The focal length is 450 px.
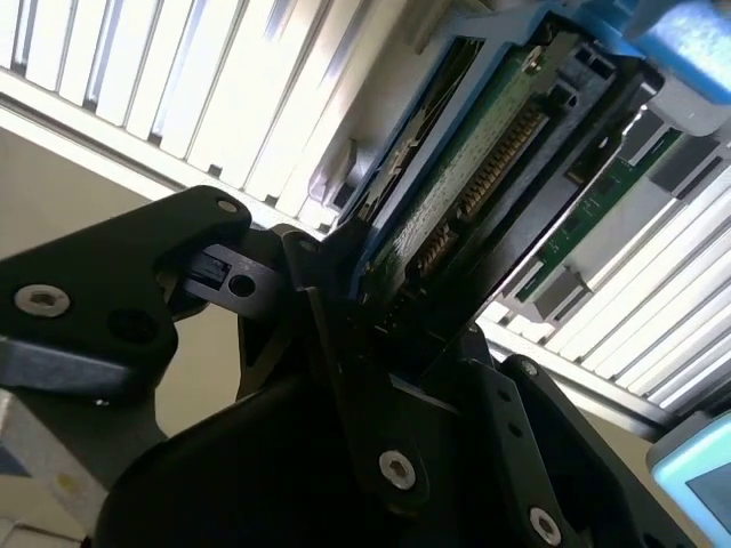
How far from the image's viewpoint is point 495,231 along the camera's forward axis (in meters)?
0.10

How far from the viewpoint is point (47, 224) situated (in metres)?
0.32

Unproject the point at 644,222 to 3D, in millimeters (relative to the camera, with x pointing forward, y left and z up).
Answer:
(298, -187, 33)

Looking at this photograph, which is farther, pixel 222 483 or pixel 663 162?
pixel 663 162

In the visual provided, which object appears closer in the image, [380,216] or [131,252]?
[131,252]

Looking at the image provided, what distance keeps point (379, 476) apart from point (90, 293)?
0.05 meters

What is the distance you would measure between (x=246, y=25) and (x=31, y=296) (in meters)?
0.23

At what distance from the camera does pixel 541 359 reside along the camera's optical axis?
0.37m

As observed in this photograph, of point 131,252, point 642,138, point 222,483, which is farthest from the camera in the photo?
point 642,138

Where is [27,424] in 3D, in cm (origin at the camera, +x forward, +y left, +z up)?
(6.0, 4.5, -2.0)

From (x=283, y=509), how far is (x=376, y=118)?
0.24m

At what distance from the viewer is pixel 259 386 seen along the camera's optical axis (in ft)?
0.32

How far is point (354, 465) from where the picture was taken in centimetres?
6.4

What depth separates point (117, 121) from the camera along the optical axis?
280 mm

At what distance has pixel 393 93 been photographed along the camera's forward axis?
0.859ft

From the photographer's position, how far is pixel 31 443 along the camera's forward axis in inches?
2.40
